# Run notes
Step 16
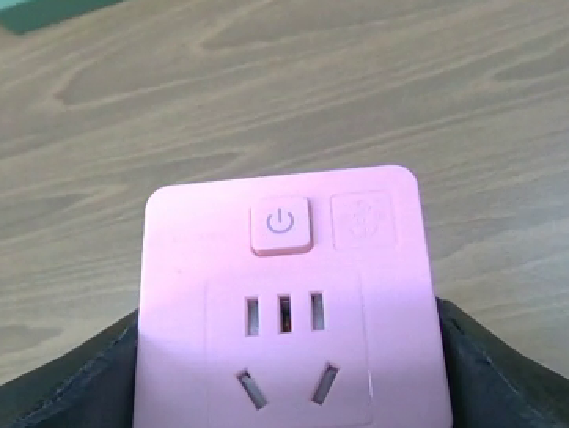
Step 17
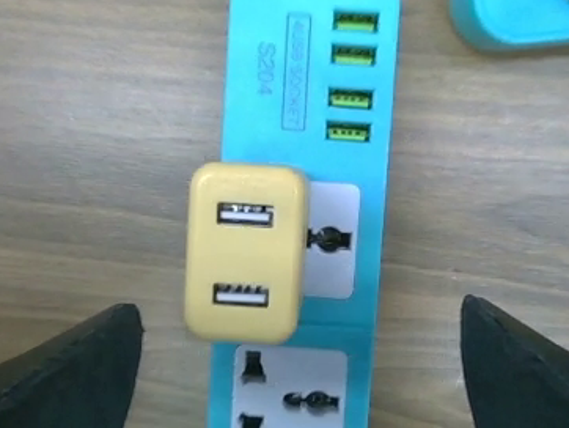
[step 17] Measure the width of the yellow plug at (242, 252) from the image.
My estimate is 1.0 in.

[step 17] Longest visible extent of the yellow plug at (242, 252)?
It's 1.5 in long.

